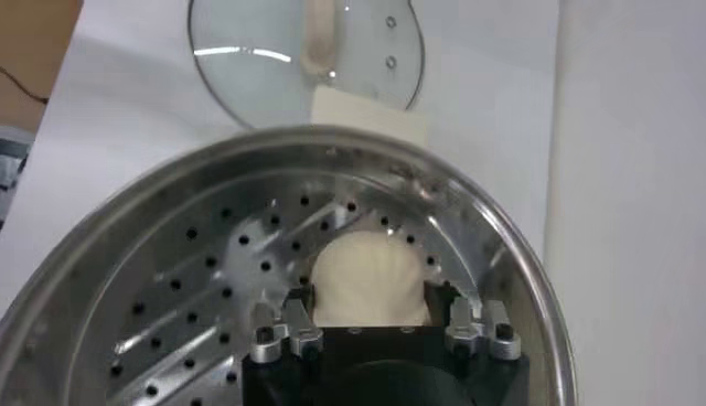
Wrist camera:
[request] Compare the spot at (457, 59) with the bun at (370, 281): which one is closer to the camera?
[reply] bun at (370, 281)
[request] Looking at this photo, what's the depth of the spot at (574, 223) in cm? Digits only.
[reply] 48.7
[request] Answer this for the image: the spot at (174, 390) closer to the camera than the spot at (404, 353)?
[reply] No.
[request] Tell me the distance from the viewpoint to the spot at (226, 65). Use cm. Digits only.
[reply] 41.1
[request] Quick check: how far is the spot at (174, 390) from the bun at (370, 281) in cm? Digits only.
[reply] 13.7
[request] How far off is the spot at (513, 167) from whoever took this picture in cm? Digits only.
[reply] 48.6
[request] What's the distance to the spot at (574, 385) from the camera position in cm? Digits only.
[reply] 23.3
